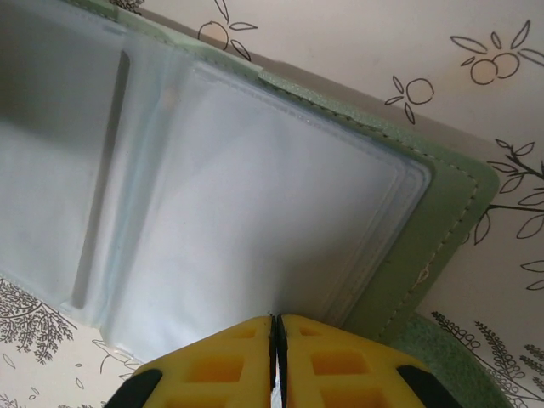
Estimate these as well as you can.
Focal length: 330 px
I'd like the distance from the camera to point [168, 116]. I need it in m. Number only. 0.088
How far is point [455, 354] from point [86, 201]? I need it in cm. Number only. 11.3
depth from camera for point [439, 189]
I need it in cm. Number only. 7.5
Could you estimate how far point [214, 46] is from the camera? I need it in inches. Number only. 3.3
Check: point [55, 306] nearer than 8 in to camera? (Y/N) Y
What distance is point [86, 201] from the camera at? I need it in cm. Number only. 10.2
